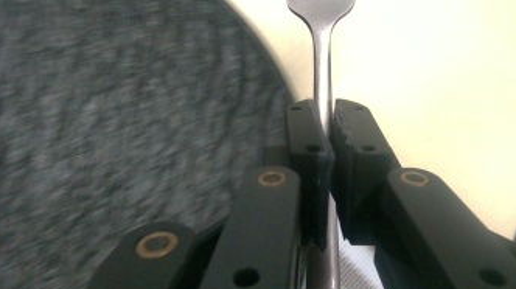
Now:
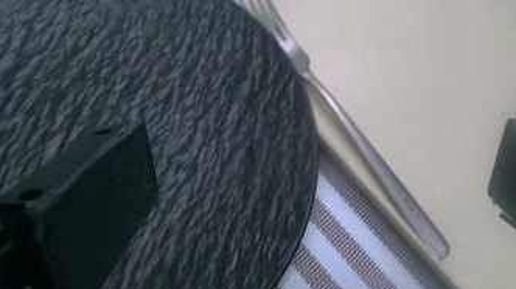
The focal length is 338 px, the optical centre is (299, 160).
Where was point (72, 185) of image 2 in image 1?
on the gripper
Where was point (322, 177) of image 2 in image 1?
hidden
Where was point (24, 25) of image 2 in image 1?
out of view
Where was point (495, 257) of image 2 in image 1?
hidden
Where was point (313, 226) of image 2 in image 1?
hidden
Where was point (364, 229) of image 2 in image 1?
[369, 257]
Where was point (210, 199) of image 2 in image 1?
hidden
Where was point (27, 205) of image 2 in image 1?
on the gripper
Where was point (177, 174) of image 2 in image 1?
hidden
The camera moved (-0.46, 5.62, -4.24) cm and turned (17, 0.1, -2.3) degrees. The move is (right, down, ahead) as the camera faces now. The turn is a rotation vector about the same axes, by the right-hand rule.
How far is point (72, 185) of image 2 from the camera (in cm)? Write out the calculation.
In image 1: it moves with the camera, so can't triangulate
Depth by eye ≈ 5.9 cm
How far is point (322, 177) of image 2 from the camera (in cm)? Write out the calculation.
In image 1: hidden, so can't triangulate
Depth by eye ≈ 19.0 cm
